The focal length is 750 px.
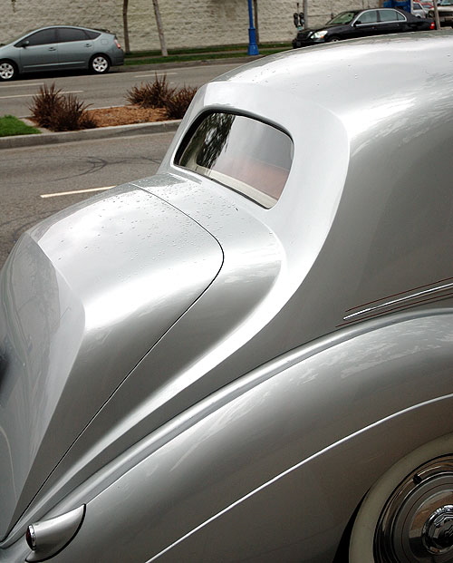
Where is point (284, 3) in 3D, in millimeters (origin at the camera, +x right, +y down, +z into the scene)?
(2789, -13486, 36156)

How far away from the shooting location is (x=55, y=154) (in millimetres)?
10688

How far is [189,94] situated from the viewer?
13086mm

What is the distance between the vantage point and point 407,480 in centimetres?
213

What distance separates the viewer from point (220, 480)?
6.23ft

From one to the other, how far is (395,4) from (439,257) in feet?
129

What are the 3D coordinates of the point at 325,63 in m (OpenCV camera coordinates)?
(0.35, -0.77, 2.64)

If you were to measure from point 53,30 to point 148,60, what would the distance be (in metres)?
4.67

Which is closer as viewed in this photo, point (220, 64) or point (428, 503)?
point (428, 503)

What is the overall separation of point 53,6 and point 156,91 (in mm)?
20969

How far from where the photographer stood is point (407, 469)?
2.11m

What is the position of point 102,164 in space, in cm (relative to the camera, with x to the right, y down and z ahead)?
(-162, -153, 978)

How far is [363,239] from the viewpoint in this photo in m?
2.08

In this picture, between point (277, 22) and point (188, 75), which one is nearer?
point (188, 75)

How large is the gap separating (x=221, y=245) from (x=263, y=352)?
1.26 feet

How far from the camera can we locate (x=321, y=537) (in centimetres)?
205

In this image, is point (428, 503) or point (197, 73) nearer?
point (428, 503)

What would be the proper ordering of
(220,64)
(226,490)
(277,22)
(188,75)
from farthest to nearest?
(277,22), (220,64), (188,75), (226,490)

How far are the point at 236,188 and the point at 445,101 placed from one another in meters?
0.77

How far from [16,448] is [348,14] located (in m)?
27.4

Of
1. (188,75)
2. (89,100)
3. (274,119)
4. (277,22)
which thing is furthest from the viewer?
(277,22)

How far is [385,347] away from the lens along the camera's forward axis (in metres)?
2.05

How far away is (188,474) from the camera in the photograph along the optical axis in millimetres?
1885
